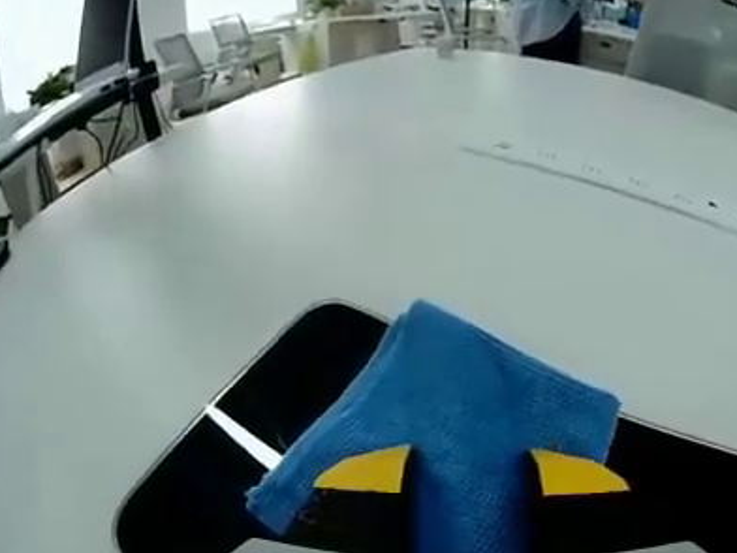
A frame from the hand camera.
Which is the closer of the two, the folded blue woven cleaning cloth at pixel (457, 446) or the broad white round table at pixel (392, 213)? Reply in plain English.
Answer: The folded blue woven cleaning cloth at pixel (457, 446) and the broad white round table at pixel (392, 213) differ in depth, and the closer of them is the folded blue woven cleaning cloth.
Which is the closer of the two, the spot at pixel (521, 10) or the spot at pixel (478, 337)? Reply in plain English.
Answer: The spot at pixel (521, 10) and the spot at pixel (478, 337) differ in depth, and the closer of them is the spot at pixel (478, 337).
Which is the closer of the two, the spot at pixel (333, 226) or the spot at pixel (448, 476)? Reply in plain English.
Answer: The spot at pixel (333, 226) and the spot at pixel (448, 476) differ in depth, and the closer of them is the spot at pixel (448, 476).
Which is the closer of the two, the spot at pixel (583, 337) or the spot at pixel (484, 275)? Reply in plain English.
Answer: The spot at pixel (583, 337) and the spot at pixel (484, 275) differ in depth, and the closer of them is the spot at pixel (583, 337).
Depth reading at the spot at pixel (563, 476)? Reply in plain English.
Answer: In this image, the depth of the spot at pixel (563, 476) is roughly 8.3 cm.
